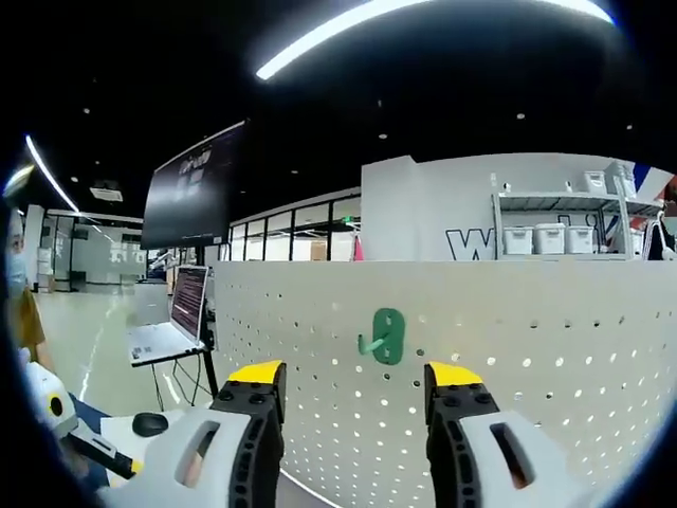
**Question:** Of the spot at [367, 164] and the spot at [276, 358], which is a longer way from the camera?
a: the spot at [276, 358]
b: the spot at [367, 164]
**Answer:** b

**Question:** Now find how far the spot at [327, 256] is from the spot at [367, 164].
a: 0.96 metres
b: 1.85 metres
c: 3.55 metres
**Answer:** b

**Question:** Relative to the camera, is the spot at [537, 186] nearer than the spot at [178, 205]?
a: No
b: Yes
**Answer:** a

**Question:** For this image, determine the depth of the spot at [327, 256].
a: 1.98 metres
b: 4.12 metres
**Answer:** b

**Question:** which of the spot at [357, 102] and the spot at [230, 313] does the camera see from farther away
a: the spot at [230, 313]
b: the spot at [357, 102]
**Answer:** b

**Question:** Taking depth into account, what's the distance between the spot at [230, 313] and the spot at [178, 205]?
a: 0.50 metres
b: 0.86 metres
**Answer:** a

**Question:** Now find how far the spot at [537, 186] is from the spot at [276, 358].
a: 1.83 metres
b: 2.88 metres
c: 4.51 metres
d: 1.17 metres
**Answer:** b

